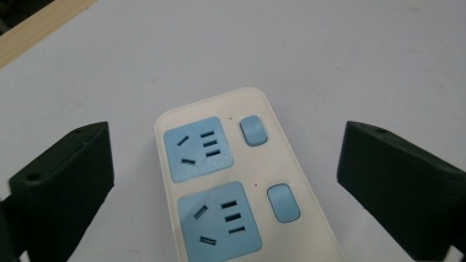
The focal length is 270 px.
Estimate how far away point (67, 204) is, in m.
0.073
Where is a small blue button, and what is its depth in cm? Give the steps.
Location: (252, 127)
Edge pixels: (248, 117), (259, 144)
Size in pixels = √((259 - 248)² + (144 - 117)²) = 29 px
Real size ≈ 1.7 cm
Depth = focal length · real size / size in pixels = 270 · 1.7 / 29 = 15.8 cm
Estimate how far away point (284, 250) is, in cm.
11.7
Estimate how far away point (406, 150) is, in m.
0.073
